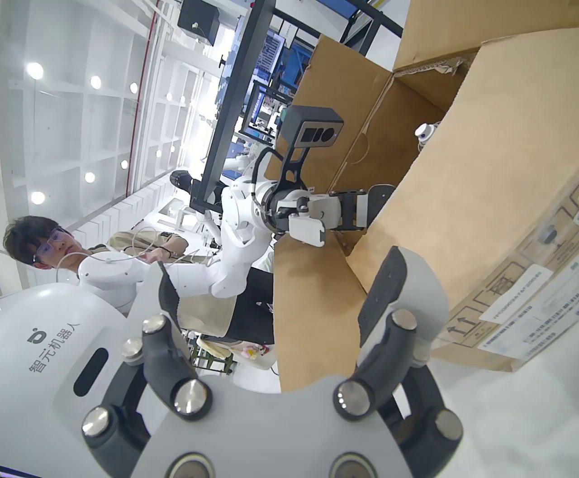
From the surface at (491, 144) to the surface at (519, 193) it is 4.4 centimetres.
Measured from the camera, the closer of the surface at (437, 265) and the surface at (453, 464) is the surface at (437, 265).
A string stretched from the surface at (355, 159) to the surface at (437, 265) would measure 28.8 centimetres.
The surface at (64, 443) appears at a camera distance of 23.0 centimetres.
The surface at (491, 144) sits 13.5 centimetres from the camera.
